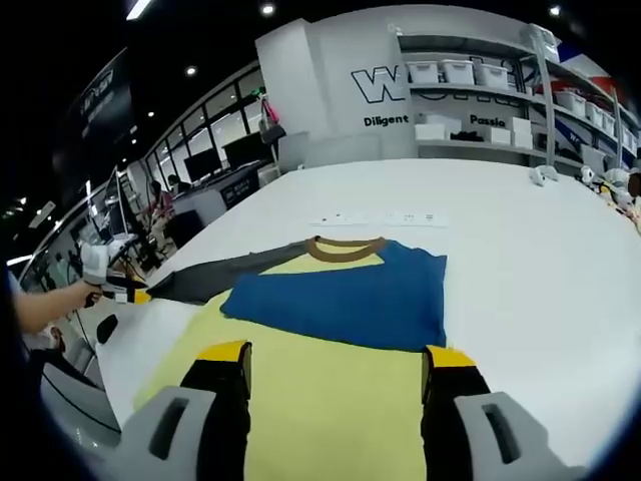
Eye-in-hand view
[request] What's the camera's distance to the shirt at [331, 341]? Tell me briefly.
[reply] The shirt at [331, 341] sits about 0.216 metres away.
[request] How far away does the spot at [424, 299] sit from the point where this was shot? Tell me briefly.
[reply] It's roughly 0.223 metres from the lens.
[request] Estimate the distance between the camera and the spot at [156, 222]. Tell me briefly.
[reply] Roughly 2.411 metres from the viewpoint.
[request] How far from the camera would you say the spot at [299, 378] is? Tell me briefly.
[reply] It's 0.184 metres away.
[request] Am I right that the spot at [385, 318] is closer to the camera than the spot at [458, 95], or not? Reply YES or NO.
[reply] YES.
